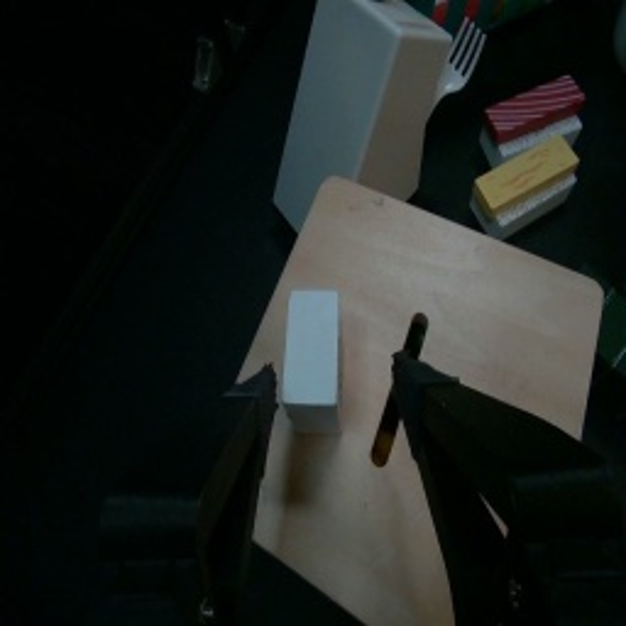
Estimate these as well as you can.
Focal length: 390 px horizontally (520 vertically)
* **the spot at (x=522, y=187) depth value (meters):** 0.274
